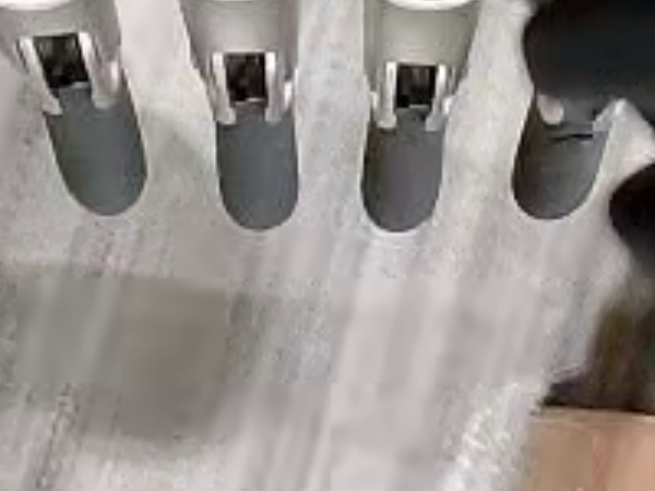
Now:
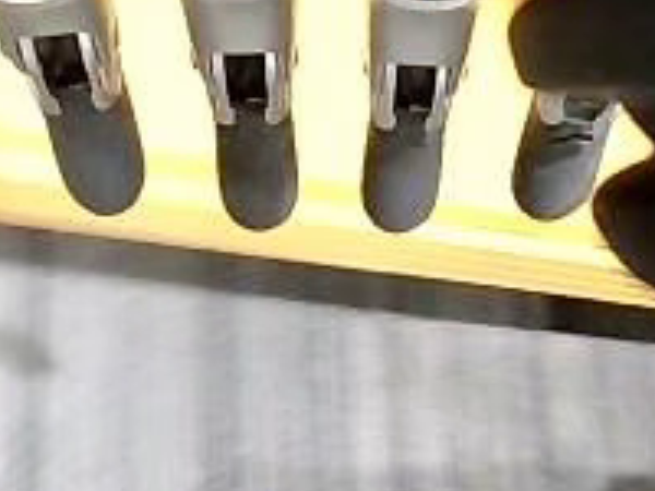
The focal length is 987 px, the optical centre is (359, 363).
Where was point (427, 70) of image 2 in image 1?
on the gripper
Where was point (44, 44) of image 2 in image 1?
on the gripper
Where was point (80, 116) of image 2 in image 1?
on the gripper
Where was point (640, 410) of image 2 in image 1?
out of view
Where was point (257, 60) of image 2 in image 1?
on the gripper
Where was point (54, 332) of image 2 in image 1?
out of view
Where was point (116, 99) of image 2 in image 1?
on the gripper
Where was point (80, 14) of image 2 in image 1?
on the gripper
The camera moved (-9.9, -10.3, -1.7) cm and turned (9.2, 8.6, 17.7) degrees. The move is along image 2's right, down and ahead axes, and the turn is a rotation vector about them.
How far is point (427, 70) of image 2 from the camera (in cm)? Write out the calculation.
In image 1: it moves with the camera, so can't triangulate
Depth ≈ 14.9 cm
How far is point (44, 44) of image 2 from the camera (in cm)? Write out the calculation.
In image 1: it moves with the camera, so can't triangulate
Depth ≈ 12.7 cm
